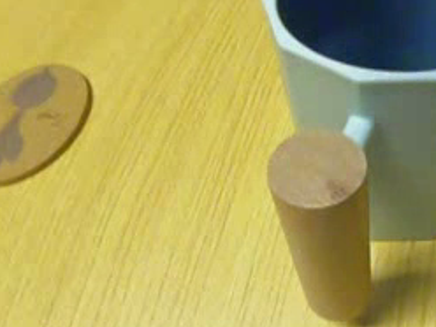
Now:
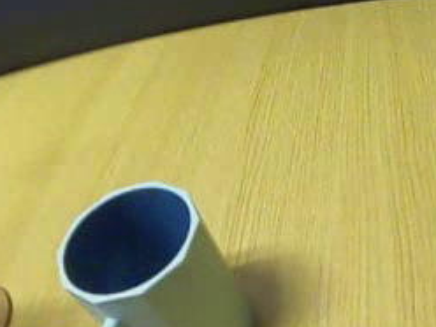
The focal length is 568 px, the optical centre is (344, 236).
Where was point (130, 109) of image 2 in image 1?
out of view
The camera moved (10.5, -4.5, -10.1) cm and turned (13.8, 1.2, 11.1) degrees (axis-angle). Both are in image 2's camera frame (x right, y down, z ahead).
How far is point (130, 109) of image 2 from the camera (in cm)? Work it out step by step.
Same point in image 1: out of view, so can't triangulate
Depth ≈ 51.8 cm
